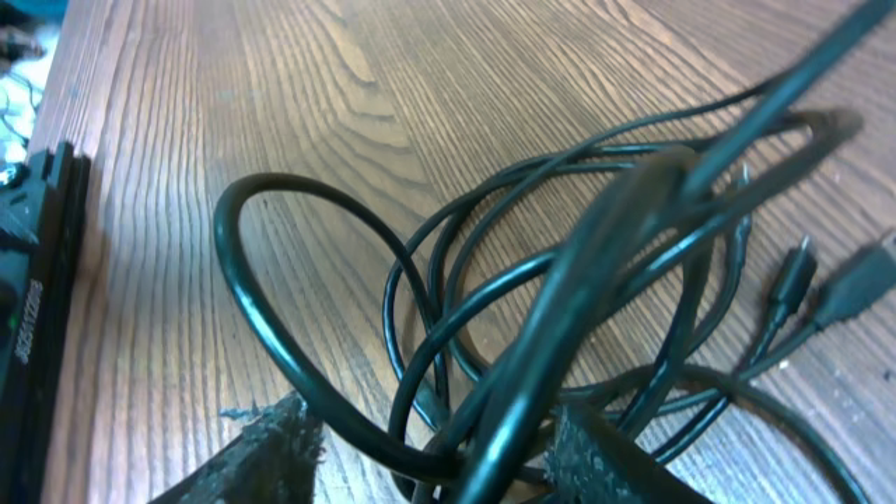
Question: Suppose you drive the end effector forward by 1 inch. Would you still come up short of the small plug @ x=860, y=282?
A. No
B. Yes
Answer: B.

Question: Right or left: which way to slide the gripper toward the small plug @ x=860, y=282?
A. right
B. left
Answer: A.

